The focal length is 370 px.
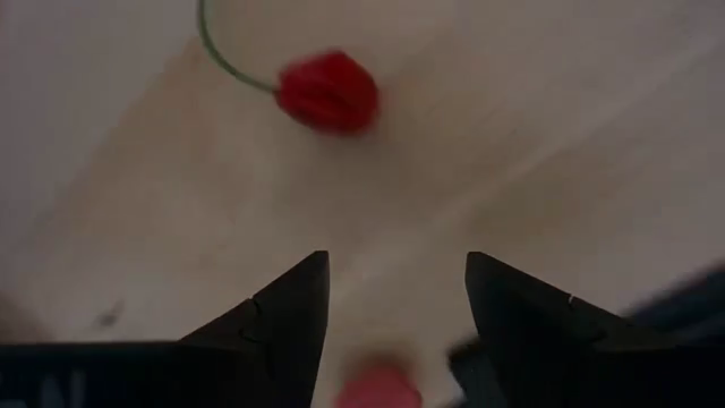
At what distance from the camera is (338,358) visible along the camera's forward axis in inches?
5.86

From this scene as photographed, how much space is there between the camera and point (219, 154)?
0.125 metres

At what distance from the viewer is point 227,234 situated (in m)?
0.135

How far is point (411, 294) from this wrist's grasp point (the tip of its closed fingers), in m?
0.029

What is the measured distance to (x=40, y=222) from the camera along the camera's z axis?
14.3 cm

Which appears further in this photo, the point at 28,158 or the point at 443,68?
the point at 28,158

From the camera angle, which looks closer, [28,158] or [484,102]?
[484,102]

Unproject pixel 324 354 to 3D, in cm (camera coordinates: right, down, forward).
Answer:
(-1.7, 6.0, 14.9)

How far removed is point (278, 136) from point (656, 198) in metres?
0.121

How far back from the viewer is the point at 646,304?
0.411 ft

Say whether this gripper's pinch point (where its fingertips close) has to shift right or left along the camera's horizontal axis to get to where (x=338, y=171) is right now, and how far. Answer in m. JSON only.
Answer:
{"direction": "left", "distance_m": 0.019}

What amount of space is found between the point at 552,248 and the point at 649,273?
1.32 inches

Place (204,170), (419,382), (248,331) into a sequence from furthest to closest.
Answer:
(419,382) → (204,170) → (248,331)

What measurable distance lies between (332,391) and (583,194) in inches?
4.88

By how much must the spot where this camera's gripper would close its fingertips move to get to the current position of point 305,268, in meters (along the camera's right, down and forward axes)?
(-0.025, -0.004, -0.017)

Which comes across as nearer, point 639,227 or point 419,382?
point 639,227

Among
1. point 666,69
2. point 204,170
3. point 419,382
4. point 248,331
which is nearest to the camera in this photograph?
point 248,331

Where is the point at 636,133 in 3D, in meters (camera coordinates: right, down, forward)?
(0.080, -0.022, 0.107)

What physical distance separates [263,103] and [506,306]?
0.301 feet

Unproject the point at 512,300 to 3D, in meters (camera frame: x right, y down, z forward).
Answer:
(0.032, 0.020, 0.079)

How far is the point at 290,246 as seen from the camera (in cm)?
13.4

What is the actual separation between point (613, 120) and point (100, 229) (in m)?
0.182

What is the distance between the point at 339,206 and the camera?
12.6 cm

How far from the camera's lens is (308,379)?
0.270 feet

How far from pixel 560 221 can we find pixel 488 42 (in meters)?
0.061

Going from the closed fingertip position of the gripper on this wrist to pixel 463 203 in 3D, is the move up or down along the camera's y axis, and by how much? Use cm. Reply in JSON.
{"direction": "up", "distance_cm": 2.0}

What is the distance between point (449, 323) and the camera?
0.137m
